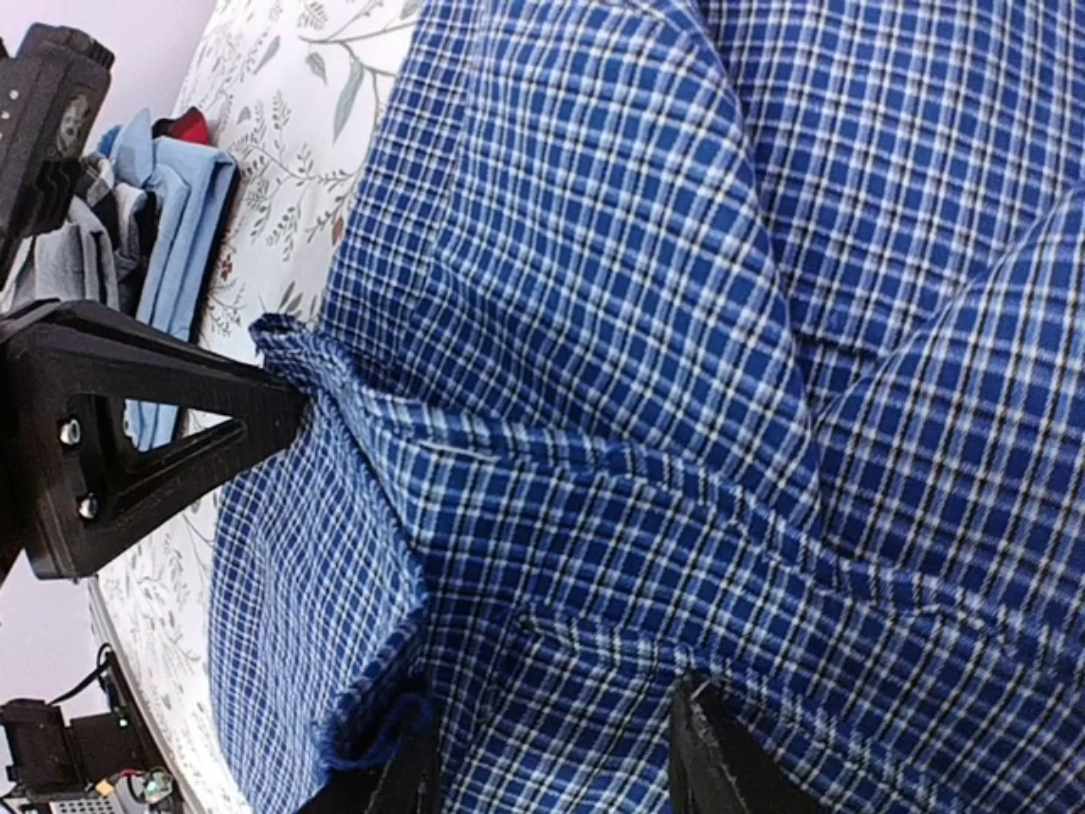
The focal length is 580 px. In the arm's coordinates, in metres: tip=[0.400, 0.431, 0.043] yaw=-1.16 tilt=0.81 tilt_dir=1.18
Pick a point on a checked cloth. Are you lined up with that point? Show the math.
Checked cloth: at (690, 363)
Where the gripper would land, going straight down: (574, 687)
Gap right in the image ≈ 0.023 m
Gap up in the image ≈ 0.058 m
Image right, in the arm's axes = (cos(yaw), sin(yaw)) = (cos(-1.16), sin(-1.16)) = (0.399, -0.917)
Image up, in the arm's axes = (-sin(yaw), cos(yaw)) = (0.917, 0.399)
Move = gap right × image right + gap up × image up = 0.023 × (0.399, -0.917) + 0.058 × (0.917, 0.399) = (0.062, 0.002) m
New position = tip + move = (0.400, 0.431) + (0.062, 0.002) = (0.462, 0.433) m
Distance to move = √(0.062² + 0.002²) = 0.062 m
Lined up (within 0.02 m)? 0.062 ≥ 0.02, so no
